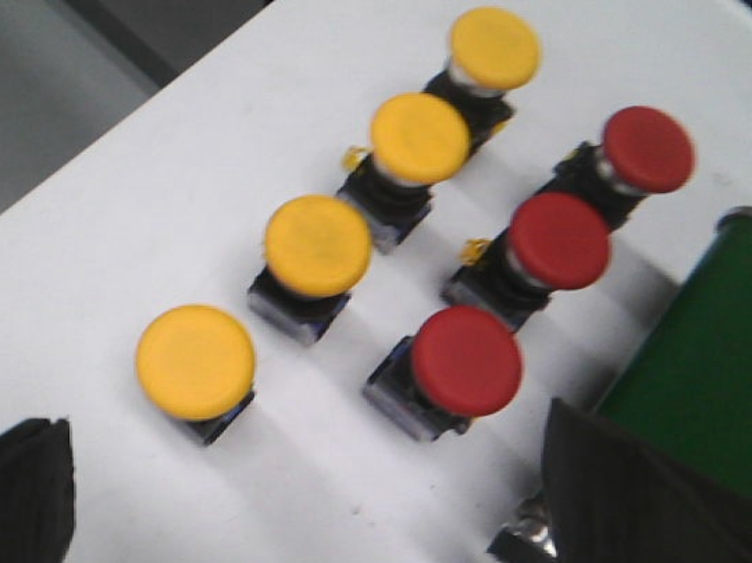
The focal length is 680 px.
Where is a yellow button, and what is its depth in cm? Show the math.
Position in the image: (193, 351)
Edges: (136, 362), (255, 362)
Size in the image = 255 − 136 = 119 px
Physical size ≈ 3.7 cm
Depth = focal length × physical size / size in the image = 680 × 3.7 / 119 = 21.1 cm
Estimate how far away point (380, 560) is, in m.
0.279
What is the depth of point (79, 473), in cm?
27.3
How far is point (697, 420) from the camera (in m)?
0.240
